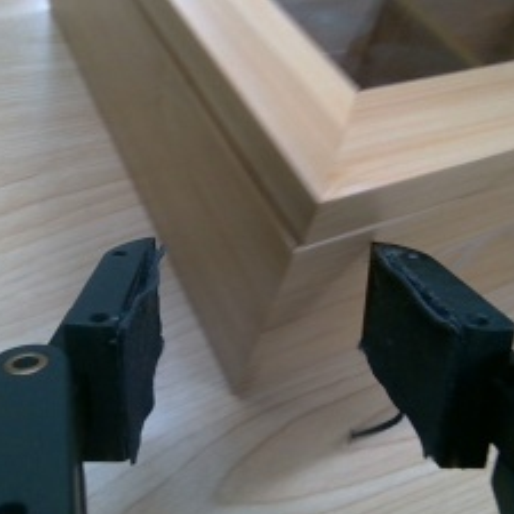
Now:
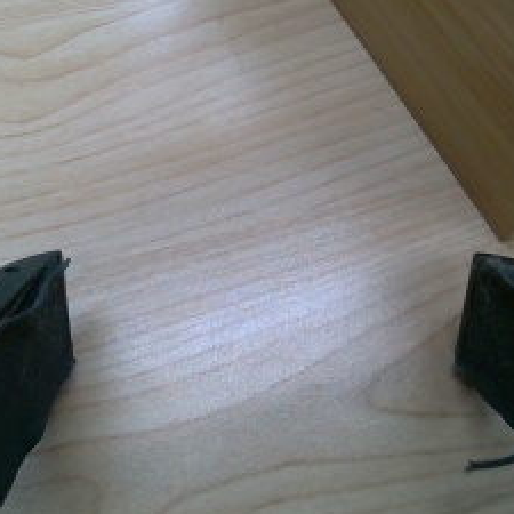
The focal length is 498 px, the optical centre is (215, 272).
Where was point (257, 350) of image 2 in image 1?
hidden
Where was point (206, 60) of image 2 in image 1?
[25, 240]
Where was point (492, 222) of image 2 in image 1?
[227, 380]
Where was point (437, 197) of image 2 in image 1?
[191, 358]
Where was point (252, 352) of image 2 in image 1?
hidden
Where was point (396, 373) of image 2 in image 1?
[139, 509]
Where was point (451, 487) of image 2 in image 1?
out of view
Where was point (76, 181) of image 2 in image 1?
out of view
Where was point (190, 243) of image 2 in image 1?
out of view
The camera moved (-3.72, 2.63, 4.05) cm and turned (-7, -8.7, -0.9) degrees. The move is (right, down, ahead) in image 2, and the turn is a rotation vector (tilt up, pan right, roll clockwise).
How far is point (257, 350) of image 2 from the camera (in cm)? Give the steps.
In image 1: hidden, so can't triangulate
Depth ≈ 10.4 cm
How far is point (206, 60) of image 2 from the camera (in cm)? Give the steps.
In image 1: (25, 240)
Lens distortion: small
Without the rotation = (25, 240) rotated by (7, 8.7, 0.9) degrees = (106, 178)
Parallax in y = 178 − 60 = 118 px
Pixels from centre = 178 − 272 = -94 px
Depth = (focal length × move down − pixels from centre × move ahead) / parallax = (498 × 2.63 − (-94) × 4.05) / 118 = (1309.74 − (-380.7)) / 118 = 1690.44 / 118 = 14.3 cm
